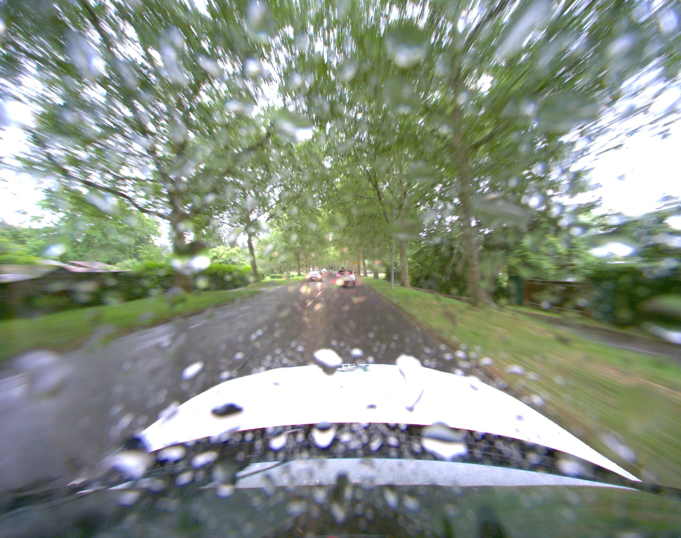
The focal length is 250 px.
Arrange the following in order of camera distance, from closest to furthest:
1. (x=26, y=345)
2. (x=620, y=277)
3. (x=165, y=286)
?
1. (x=26, y=345)
2. (x=620, y=277)
3. (x=165, y=286)

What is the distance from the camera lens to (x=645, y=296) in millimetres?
9108

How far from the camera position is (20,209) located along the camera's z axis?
10588 mm

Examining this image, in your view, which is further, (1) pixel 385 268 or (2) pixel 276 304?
(1) pixel 385 268

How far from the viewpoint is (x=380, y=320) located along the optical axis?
7.50 m

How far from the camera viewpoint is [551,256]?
19787mm

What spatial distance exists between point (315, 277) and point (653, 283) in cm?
2857

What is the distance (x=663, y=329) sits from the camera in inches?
342

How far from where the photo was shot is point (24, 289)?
1152 cm

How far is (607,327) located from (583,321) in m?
0.93

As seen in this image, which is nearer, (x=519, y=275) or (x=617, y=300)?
(x=617, y=300)

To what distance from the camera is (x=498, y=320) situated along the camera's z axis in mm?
6917

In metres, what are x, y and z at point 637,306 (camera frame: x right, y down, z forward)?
(10.81, 1.43, 9.43)

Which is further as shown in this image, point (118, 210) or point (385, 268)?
point (385, 268)

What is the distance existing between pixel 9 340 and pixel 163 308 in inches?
167

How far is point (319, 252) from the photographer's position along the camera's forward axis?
240 ft

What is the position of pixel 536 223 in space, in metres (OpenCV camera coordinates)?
(14.14, -3.20, 18.79)

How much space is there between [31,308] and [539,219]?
2944 cm

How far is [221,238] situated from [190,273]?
16.2 meters

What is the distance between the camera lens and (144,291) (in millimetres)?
17817

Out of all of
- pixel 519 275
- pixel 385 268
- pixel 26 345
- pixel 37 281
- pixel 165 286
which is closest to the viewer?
pixel 26 345

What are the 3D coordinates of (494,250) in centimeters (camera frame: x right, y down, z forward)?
(1279, -144, 2189)

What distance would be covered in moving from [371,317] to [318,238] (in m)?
46.3
